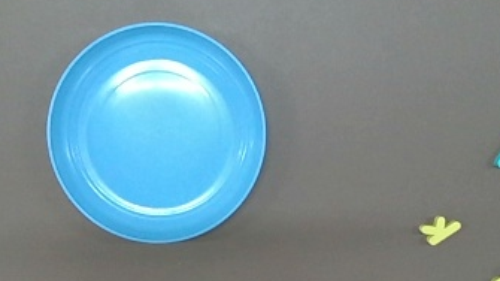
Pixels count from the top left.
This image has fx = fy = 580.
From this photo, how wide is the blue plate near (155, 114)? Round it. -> 8 inches.
